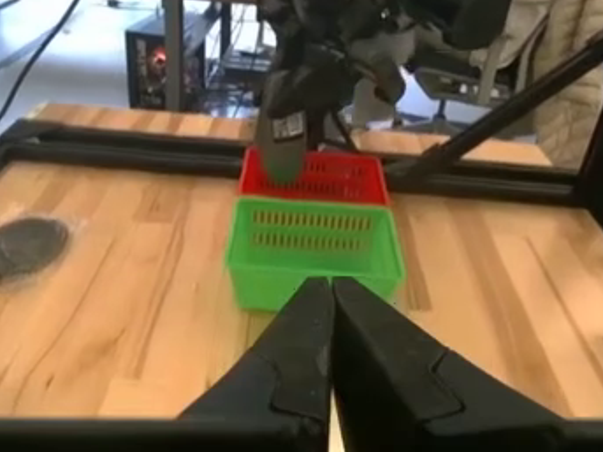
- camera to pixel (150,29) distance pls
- Maybe 2.4 meters.
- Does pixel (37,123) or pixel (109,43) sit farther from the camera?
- Pixel (109,43) is the farther one.
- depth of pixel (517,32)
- Looks like 1.9 meters.
